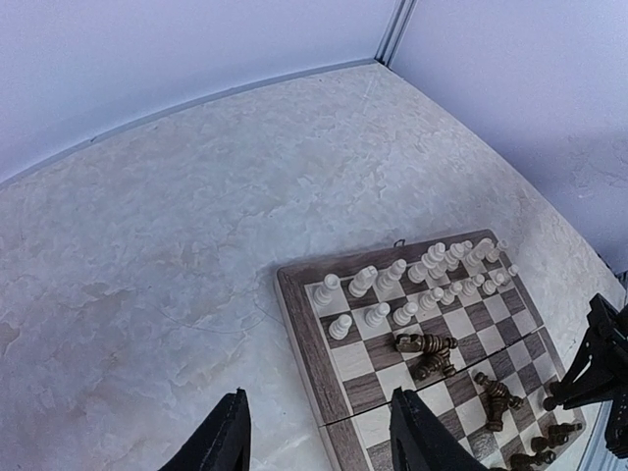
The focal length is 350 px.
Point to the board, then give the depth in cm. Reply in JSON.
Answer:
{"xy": [297, 339], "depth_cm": 27.8}

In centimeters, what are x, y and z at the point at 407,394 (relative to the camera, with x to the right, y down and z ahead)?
(2.5, 4.4, 8.7)

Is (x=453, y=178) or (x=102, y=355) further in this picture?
(x=453, y=178)

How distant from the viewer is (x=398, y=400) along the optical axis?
90 mm

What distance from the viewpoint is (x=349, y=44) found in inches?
25.44

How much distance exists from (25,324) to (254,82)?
49.6cm

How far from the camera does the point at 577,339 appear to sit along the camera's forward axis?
377 millimetres

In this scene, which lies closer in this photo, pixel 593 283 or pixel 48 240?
pixel 48 240

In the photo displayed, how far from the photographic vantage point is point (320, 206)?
0.400 meters

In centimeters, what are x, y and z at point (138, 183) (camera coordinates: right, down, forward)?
(-20.1, -6.1, 35.8)

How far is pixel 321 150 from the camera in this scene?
460mm

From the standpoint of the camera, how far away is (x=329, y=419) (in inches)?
9.54

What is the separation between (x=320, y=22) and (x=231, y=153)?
1.084 feet

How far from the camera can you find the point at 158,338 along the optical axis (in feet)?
0.887

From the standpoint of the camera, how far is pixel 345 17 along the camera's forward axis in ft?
1.883

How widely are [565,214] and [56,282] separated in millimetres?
856

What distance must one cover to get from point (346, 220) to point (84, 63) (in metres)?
0.380

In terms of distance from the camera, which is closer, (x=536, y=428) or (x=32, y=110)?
(x=536, y=428)
